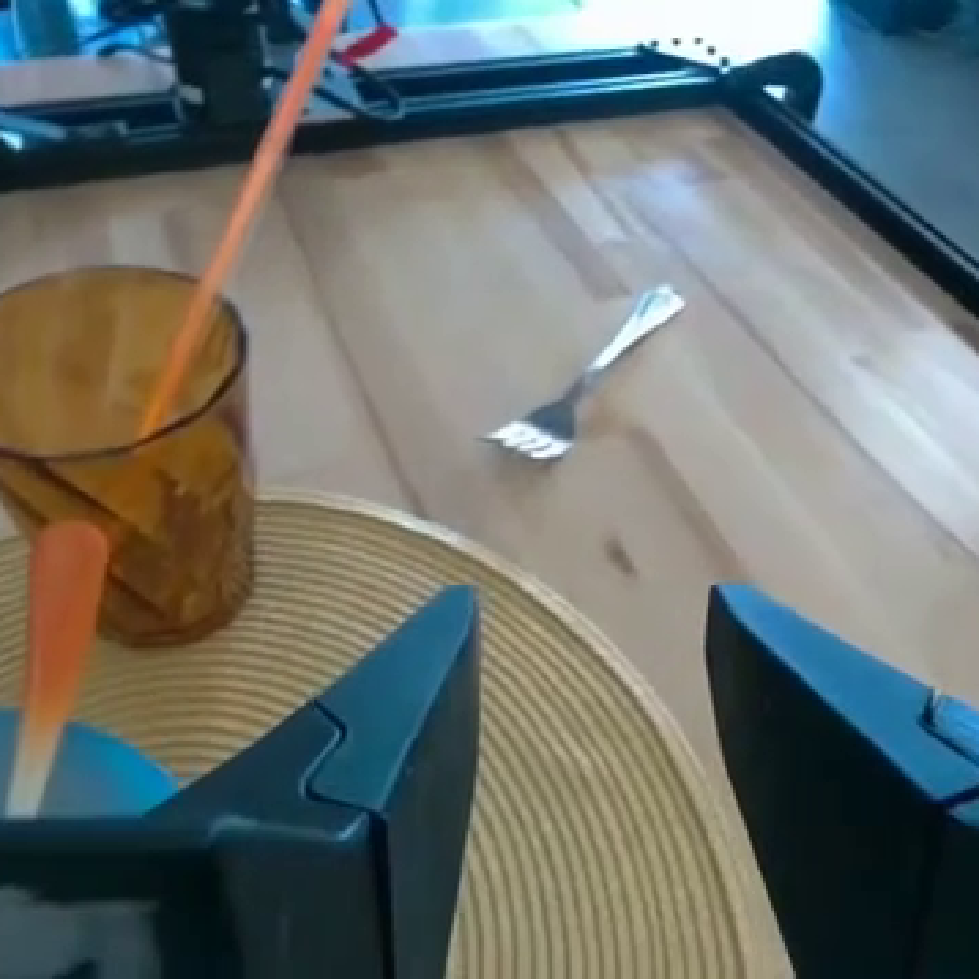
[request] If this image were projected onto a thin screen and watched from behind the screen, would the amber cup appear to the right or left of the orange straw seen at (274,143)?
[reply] right
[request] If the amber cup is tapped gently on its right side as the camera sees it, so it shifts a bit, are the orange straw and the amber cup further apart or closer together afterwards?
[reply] further apart
